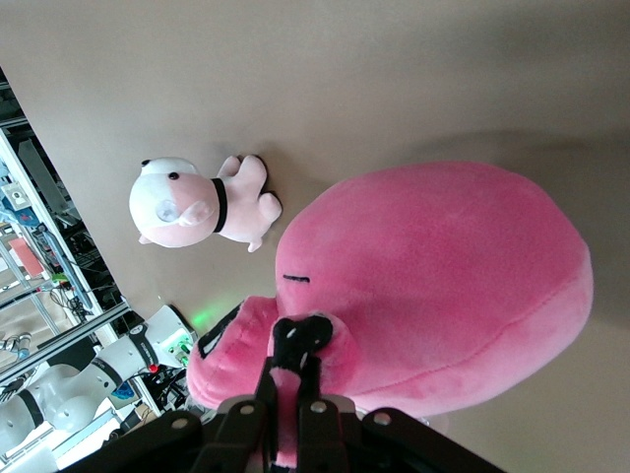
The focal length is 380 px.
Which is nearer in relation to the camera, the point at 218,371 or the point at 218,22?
the point at 218,371

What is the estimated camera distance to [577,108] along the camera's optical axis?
0.828ft

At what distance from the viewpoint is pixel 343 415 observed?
120 mm

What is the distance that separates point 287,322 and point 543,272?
0.14m

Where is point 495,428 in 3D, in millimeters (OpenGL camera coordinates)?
(211, -225, -448)

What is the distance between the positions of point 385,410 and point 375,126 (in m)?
0.30

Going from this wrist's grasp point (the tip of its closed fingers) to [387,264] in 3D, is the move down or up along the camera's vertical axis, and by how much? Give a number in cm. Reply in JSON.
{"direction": "up", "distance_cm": 4.6}

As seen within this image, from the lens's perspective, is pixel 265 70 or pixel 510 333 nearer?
pixel 510 333

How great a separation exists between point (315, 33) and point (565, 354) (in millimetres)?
379

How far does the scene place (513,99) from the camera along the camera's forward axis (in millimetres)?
276

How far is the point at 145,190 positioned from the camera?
0.44 m

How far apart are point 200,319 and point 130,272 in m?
0.52

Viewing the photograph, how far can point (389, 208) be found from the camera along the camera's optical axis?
0.22m

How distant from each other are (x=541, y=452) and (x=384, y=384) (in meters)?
0.37

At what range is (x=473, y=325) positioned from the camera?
0.18m

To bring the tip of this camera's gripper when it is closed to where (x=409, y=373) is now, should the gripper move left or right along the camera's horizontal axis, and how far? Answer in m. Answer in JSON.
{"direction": "right", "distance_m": 0.053}

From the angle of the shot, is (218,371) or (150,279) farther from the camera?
(150,279)

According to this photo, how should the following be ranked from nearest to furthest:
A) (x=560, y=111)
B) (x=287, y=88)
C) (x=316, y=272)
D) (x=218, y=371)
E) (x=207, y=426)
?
1. (x=207, y=426)
2. (x=218, y=371)
3. (x=316, y=272)
4. (x=560, y=111)
5. (x=287, y=88)

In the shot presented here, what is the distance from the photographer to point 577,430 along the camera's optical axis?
1.216 ft

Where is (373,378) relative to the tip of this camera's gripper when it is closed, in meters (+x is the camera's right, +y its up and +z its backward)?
(0.036, -0.004, -0.008)

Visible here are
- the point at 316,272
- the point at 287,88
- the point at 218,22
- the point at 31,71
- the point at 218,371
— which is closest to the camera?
the point at 218,371

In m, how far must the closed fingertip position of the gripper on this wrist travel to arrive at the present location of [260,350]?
0.03

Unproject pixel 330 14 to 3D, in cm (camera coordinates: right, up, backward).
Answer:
(1.2, 20.5, -34.6)

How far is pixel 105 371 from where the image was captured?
1033 mm

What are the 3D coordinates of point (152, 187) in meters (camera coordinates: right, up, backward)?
(-0.192, 0.058, -0.440)

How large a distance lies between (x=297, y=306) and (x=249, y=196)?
334 millimetres

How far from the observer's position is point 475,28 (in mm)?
271
